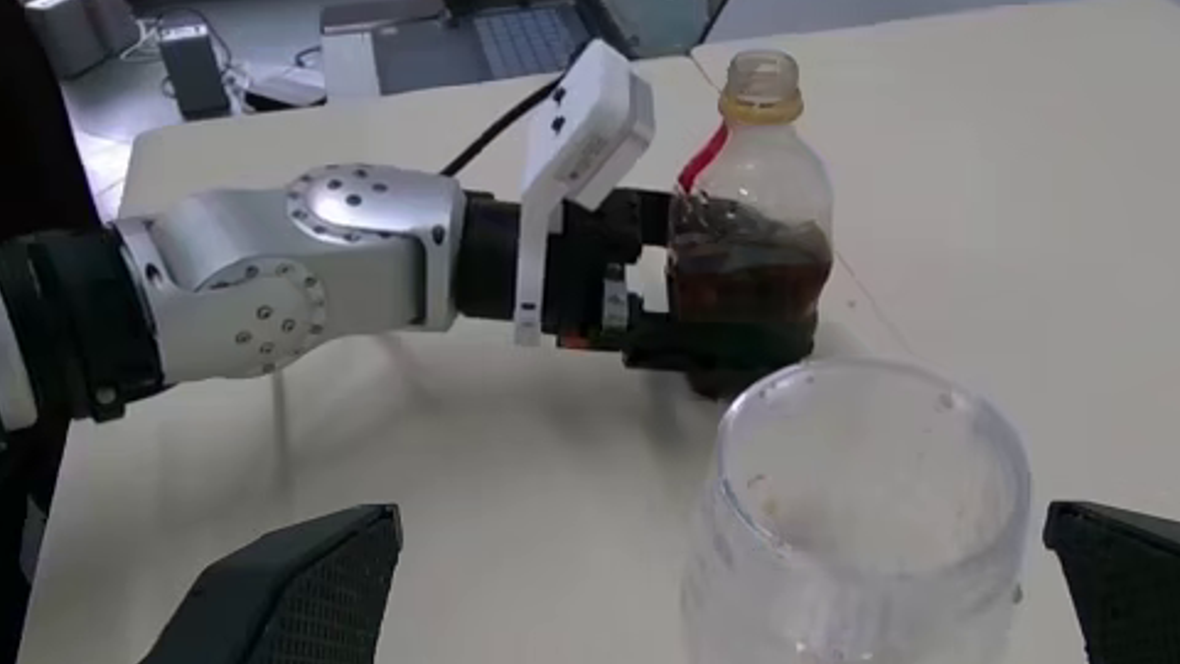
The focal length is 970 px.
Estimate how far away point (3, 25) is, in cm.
72.4
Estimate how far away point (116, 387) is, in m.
0.34
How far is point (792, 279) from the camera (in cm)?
38.9
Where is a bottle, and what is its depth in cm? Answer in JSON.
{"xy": [751, 254], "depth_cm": 38.0}
